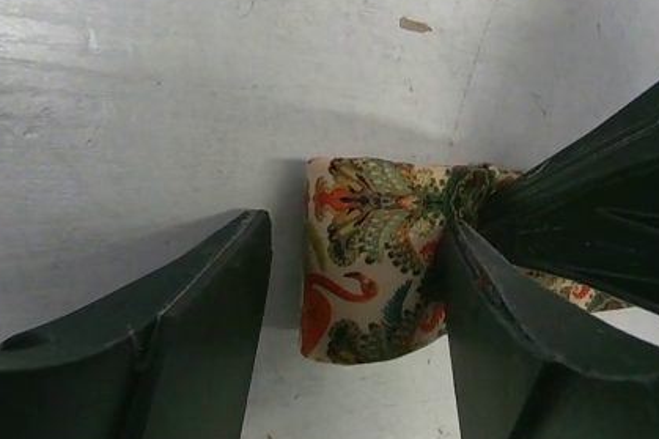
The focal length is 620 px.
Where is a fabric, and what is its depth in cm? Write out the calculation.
Position in the image: (371, 306)
Endpoints: (402, 354), (411, 164)
Size in the image = √((411 - 402)² + (354 - 164)²) = 190 px
Actual size ≈ 4.6 cm
Distance = focal length · actual size / size in the image = 620 · 4.6 / 190 = 15.0 cm
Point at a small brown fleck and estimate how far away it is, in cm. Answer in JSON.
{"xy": [411, 25], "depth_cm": 18.0}
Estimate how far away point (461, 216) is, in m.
0.166
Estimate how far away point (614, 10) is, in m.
0.245
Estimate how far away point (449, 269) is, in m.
0.140
